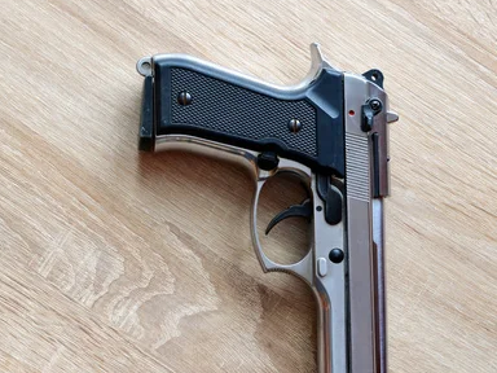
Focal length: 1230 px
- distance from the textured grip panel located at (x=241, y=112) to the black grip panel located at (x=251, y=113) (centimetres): 0.6
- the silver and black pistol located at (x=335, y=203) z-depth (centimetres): 68.4
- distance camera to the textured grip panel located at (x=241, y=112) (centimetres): 66.6
